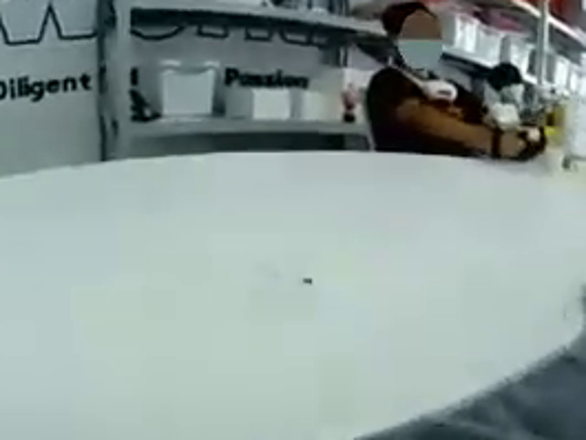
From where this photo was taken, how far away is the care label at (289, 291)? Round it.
no care label in view

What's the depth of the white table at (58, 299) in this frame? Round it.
about 0.3 m

